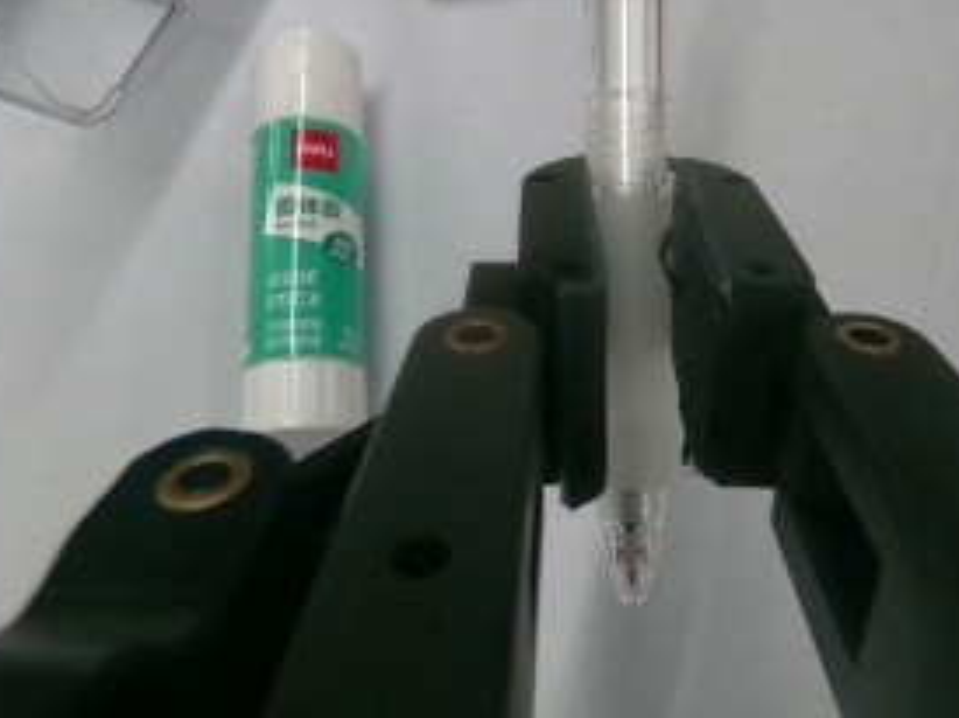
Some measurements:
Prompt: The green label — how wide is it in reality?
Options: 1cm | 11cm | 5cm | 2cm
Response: 2cm

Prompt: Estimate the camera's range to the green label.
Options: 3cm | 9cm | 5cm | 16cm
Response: 16cm

